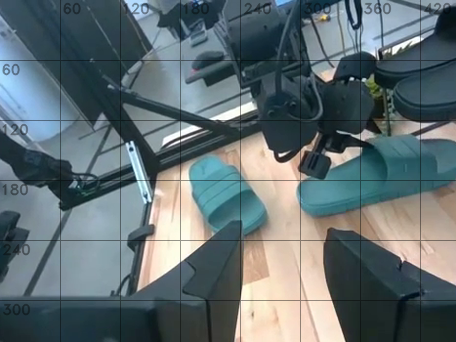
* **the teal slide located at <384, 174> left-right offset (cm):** 18.6 right
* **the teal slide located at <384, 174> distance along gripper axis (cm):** 35.3
